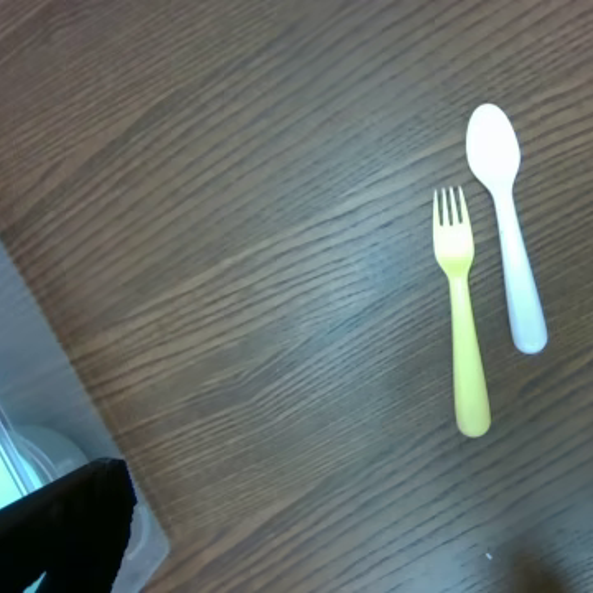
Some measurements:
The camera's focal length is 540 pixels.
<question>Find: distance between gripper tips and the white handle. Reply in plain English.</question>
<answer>The distance separating the white handle from the fingertips is 0.266 m.</answer>
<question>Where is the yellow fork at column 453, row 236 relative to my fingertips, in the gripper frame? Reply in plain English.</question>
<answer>The TCP reaches the yellow fork at column 453, row 236 after a tool-frame translation of 0.048 m right, 0.039 m down and 0.259 m forward.</answer>
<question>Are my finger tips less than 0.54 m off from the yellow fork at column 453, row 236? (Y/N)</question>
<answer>Y</answer>
